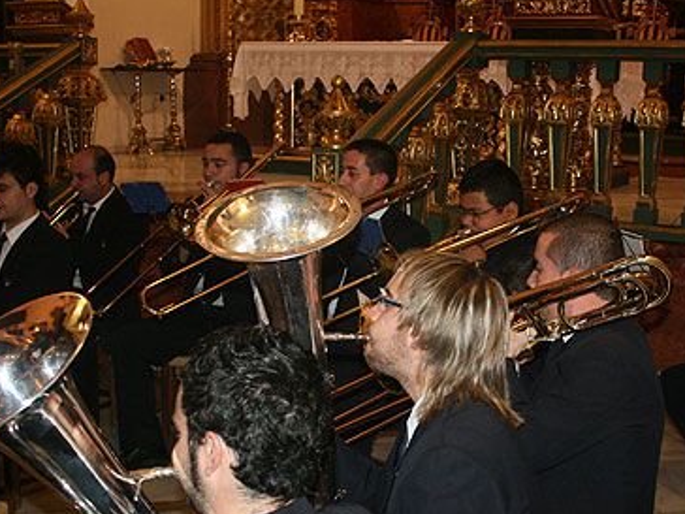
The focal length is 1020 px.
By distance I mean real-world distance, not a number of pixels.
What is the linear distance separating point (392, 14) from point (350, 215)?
9.29 m

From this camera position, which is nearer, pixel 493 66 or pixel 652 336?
pixel 652 336

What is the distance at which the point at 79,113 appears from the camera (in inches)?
307

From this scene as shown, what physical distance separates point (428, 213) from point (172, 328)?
1589 millimetres

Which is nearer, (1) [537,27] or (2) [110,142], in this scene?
(1) [537,27]

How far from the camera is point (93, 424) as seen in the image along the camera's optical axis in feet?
6.57

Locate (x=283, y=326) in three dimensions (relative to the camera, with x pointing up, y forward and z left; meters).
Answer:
(-0.17, 2.49, 0.14)

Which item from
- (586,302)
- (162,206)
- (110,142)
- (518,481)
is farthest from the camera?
(110,142)

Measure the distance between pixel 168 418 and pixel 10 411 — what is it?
368cm

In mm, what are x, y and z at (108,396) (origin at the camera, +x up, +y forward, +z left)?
(-841, 6182, 1409)

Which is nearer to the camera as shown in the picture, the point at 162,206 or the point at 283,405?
the point at 283,405

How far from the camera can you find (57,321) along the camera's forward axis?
223 cm

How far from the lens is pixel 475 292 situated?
2336mm

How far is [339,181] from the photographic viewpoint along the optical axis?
4.96m

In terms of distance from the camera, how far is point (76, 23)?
815 centimetres

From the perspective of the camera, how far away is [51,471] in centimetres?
192

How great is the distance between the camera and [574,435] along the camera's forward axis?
2.80 meters

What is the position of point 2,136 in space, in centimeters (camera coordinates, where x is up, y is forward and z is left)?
(88, 774, 250)

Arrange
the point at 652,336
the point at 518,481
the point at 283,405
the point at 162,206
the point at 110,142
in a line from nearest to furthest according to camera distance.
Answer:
the point at 283,405, the point at 518,481, the point at 652,336, the point at 162,206, the point at 110,142

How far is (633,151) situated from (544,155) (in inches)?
146

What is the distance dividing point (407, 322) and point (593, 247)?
3.46ft

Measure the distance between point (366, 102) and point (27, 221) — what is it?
565cm

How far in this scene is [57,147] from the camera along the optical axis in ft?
25.5
